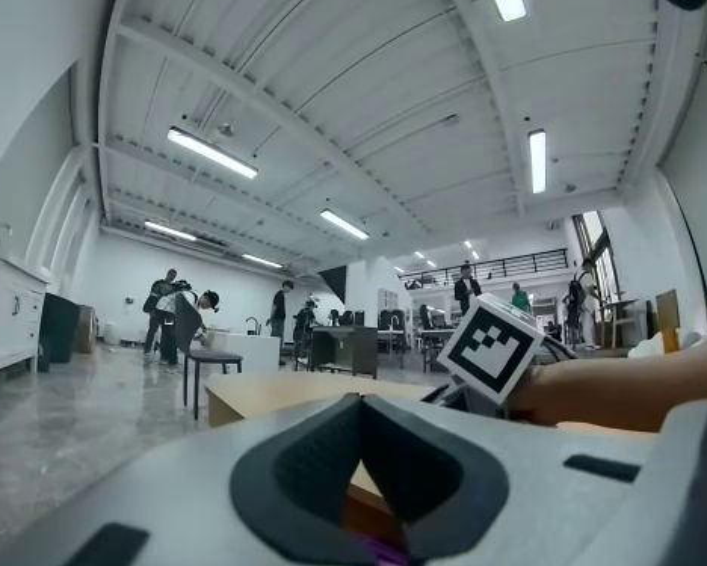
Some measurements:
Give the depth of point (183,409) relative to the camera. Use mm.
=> About 1292 millimeters from the camera.
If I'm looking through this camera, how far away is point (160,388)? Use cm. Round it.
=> 162 centimeters.
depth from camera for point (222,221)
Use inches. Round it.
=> It's about 174 inches away.
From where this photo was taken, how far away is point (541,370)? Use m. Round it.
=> About 0.16 meters.
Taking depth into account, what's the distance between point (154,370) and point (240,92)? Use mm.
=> About 3249 millimeters.
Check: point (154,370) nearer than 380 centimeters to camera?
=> yes
